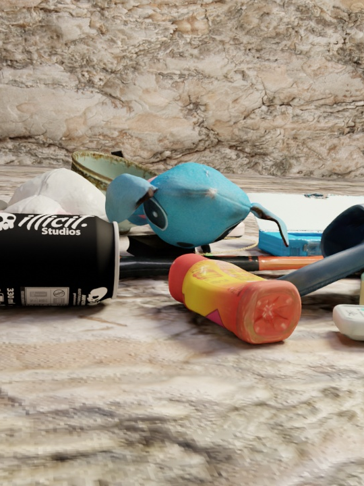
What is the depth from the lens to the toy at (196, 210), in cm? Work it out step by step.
Opposite edges: (108, 219), (277, 216)
True size parallel to the image plane ≈ 20.5 cm
Size in pixels = √((277 − 108)² + (219 − 216)²) = 169 px
Focal length ≈ 620 px
Distance from the camera = focal length × true size ÷ size in pixels = 620 × 20.5 ÷ 169 = 75.2 cm
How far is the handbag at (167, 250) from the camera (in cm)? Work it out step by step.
Opposite edges: (128, 245), (256, 245)
True size parallel to the image plane ≈ 16.4 cm
Size in pixels = 256 − 128 = 128 px
Distance from the camera = focal length × true size ÷ size in pixels = 620 × 16.4 ÷ 128 = 79.4 cm
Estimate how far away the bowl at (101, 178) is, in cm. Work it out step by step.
Opposite edges: (76, 151), (146, 178)
True size parallel to the image plane ≈ 11.5 cm
Size in pixels = √((146 − 76)² + (178 − 151)²) = 75 px
Distance from the camera = focal length × true size ÷ size in pixels = 620 × 11.5 ÷ 75 = 95.1 cm
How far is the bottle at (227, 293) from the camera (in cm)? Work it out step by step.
Opposite edges: (168, 280), (298, 321)
True size parallel to the image plane ≈ 11.6 cm
Size in pixels = √((298 − 168)² + (321 − 280)²) = 136 px
Distance from the camera = focal length × true size ÷ size in pixels = 620 × 11.6 ÷ 136 = 52.9 cm
